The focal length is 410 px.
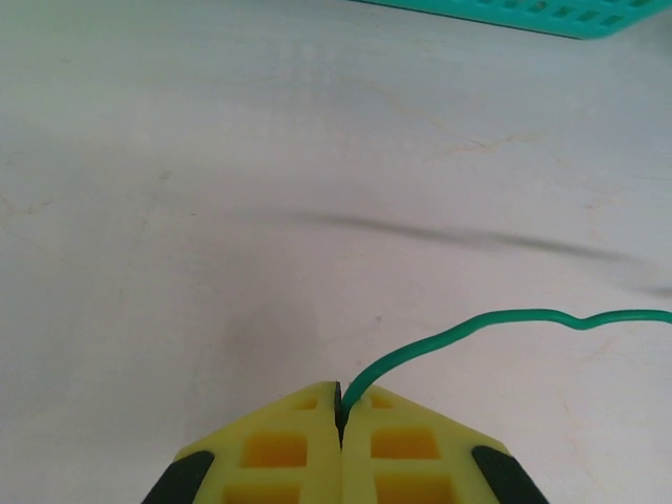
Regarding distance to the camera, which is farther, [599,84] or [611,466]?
[599,84]

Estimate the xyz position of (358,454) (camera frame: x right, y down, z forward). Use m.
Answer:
(0.003, 0.031, 0.063)

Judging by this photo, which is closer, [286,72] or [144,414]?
[144,414]

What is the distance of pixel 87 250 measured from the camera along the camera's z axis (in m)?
0.134

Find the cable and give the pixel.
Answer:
[504,315]

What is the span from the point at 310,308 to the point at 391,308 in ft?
0.093

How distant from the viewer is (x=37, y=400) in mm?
123

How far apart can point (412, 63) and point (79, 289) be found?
14.8 cm

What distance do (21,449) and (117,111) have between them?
11.1 centimetres

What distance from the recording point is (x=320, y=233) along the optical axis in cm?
14.7

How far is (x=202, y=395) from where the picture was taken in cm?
13.0

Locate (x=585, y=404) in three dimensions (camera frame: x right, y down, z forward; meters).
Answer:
(0.091, 0.056, 0.149)

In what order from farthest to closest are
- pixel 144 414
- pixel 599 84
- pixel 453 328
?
1. pixel 599 84
2. pixel 453 328
3. pixel 144 414

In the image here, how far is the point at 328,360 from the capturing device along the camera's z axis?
0.455ft

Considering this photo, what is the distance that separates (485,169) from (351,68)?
0.217 ft

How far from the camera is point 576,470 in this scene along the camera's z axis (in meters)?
0.144

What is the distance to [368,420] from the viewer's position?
0.073 meters

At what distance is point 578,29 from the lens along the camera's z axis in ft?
0.554
